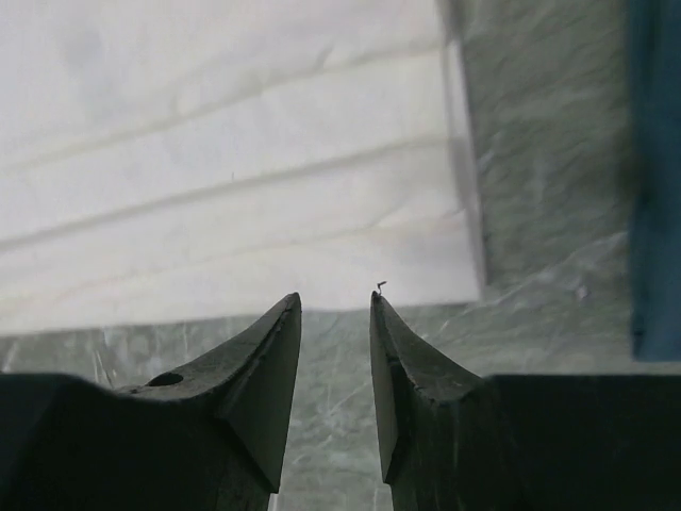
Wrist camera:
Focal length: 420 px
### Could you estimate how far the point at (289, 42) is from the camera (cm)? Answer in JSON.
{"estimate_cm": 20.4}

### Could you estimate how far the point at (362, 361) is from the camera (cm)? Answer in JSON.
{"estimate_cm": 25.9}

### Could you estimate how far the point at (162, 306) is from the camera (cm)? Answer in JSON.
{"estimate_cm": 28.3}

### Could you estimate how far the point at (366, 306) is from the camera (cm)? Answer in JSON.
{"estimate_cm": 24.5}

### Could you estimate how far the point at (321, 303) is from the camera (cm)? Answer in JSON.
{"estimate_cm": 25.3}

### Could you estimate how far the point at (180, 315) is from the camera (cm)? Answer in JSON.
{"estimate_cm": 28.4}

